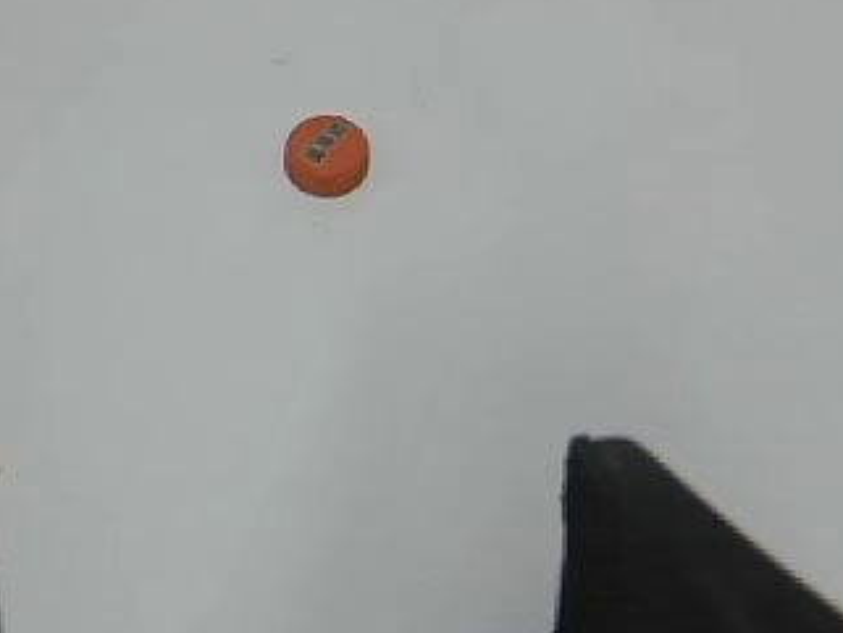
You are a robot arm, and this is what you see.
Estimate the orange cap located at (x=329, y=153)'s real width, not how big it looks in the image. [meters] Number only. 0.028
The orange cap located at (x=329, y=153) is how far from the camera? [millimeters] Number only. 421
